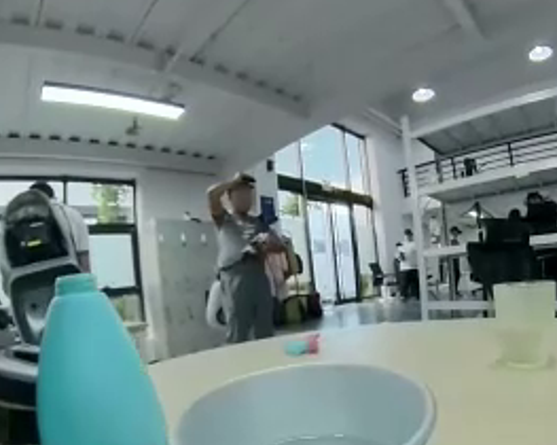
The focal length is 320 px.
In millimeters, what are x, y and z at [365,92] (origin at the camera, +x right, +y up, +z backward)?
(840, 1331, -3162)

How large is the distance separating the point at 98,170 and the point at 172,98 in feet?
5.307

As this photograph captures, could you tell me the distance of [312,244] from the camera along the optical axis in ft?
17.421

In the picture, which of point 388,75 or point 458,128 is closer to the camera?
point 458,128

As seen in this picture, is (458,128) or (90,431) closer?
(90,431)

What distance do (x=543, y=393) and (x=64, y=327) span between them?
0.378 m

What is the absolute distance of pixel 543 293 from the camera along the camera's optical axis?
291 mm

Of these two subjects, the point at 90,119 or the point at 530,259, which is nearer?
the point at 530,259

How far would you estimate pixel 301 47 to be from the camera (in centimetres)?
279.0

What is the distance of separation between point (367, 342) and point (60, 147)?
4362 mm

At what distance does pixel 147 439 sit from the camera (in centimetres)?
14.4

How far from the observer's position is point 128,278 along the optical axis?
4.165 metres

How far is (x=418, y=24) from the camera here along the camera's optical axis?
246.8 cm

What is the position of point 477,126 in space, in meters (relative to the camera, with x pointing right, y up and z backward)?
(1.344, 0.727, -2.016)

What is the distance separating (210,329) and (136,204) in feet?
6.615

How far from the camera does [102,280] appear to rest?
3945mm

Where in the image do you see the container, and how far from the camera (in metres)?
[96,386], 0.144 metres

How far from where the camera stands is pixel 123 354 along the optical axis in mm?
159
